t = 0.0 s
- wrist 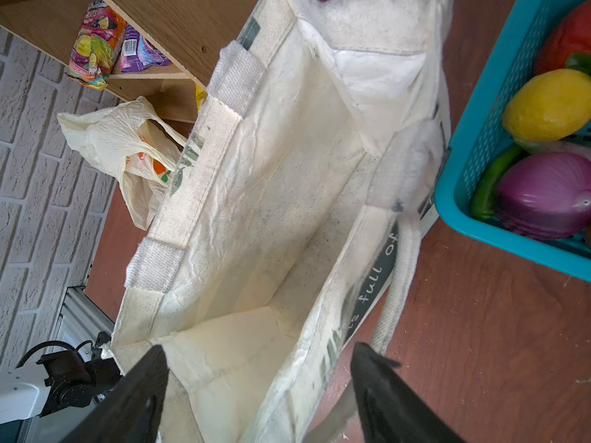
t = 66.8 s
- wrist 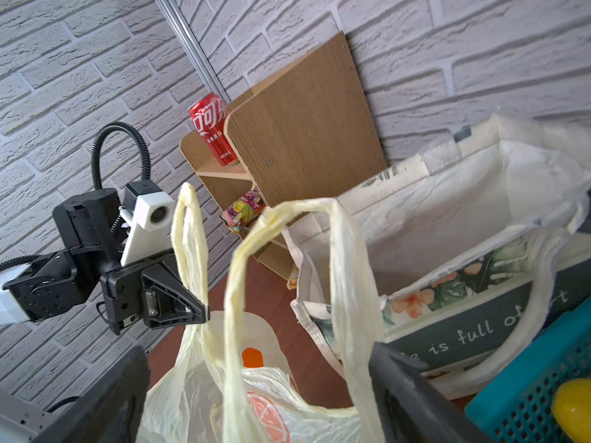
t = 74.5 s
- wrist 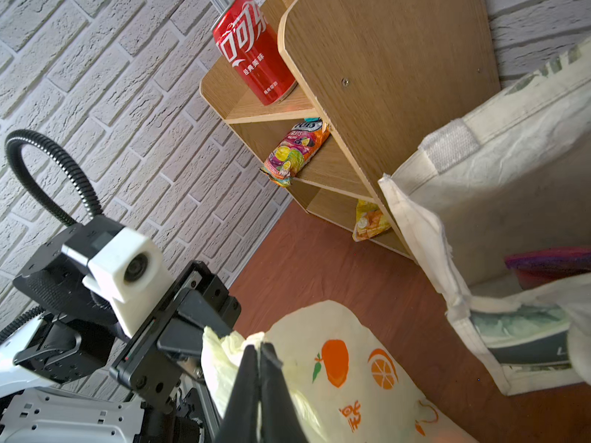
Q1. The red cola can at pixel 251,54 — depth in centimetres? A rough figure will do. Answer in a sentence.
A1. The depth of the red cola can at pixel 251,54 is 29 cm.

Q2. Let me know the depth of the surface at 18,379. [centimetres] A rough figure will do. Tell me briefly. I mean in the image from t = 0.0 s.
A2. The surface at 18,379 is at a depth of 33 cm.

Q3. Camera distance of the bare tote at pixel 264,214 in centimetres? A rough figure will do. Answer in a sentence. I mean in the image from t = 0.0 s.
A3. The depth of the bare tote at pixel 264,214 is 27 cm.

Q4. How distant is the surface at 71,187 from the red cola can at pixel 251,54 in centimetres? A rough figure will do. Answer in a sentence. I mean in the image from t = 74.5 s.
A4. The real-world distance between the red cola can at pixel 251,54 and the surface at 71,187 is approximately 52 cm.

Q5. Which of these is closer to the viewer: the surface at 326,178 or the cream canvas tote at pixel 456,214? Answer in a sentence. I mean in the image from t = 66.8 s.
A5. Of the surface at 326,178 and the cream canvas tote at pixel 456,214, the camera is closer to the cream canvas tote at pixel 456,214.

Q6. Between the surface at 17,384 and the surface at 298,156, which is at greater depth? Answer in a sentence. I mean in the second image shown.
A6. Checking the surface at 17,384 against the surface at 298,156, the farther from the camera turns out to be the surface at 17,384.

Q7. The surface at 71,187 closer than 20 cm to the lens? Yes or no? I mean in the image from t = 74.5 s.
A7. no

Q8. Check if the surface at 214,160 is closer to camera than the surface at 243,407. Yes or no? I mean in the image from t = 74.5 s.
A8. no

